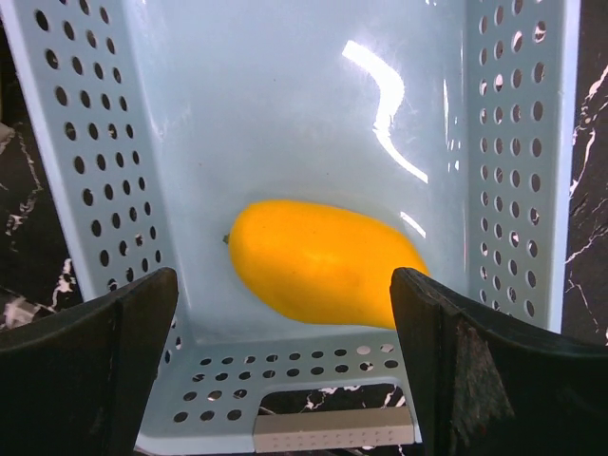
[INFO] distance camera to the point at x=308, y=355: 23.8 centimeters
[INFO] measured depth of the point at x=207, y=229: 24.2 centimeters
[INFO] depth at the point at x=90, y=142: 17.6 centimeters
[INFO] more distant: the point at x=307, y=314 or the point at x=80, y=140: the point at x=307, y=314
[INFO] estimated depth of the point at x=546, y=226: 15.4 centimeters
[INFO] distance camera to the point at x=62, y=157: 15.8 centimeters
